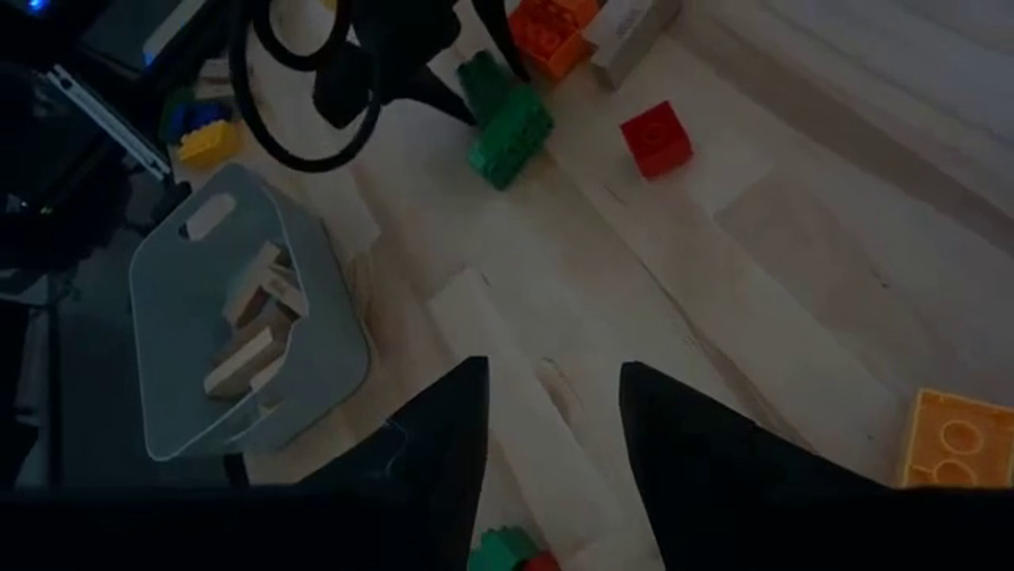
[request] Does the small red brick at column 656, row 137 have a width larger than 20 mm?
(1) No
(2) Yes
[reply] (2) Yes
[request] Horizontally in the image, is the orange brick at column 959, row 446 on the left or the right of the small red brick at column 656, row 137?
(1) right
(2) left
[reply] (1) right
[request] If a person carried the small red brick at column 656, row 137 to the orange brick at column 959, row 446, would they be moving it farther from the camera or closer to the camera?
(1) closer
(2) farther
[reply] (1) closer
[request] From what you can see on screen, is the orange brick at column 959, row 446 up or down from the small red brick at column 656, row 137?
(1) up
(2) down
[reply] (2) down
